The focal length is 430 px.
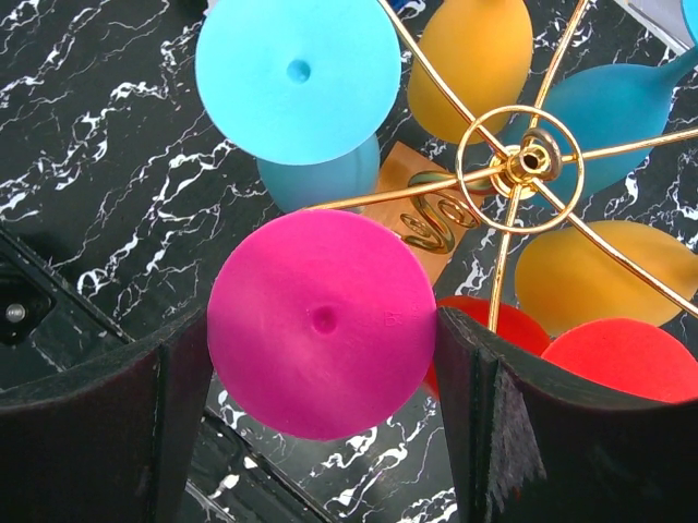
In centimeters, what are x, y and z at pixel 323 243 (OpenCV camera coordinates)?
(-0.9, -0.7, 14.0)

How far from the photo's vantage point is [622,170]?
0.265 m

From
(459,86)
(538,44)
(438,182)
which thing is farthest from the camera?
(538,44)

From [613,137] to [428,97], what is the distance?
0.117 m

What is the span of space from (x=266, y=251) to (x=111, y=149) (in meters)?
0.448

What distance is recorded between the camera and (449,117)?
0.296 m

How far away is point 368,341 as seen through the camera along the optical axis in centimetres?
14.1

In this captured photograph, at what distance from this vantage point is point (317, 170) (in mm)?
230

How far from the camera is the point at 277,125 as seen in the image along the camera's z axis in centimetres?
15.6

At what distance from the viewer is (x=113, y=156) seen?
0.489 meters

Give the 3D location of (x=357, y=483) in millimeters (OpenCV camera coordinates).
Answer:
(8, 244, 478)

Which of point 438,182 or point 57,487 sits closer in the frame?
point 57,487

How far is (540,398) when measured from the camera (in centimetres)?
7.0

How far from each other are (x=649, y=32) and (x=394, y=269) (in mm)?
610

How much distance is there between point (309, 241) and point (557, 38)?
0.546 metres

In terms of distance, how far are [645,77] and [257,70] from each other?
206 millimetres

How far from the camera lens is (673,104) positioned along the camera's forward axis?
0.528 m

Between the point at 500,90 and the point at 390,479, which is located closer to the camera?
the point at 500,90

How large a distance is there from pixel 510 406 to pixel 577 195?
133 millimetres

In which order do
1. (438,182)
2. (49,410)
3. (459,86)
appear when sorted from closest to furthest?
(49,410) < (438,182) < (459,86)

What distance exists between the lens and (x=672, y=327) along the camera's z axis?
1.667 feet

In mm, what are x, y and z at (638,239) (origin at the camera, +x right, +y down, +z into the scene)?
(165, -15, 242)

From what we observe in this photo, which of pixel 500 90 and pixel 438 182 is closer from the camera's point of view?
pixel 438 182
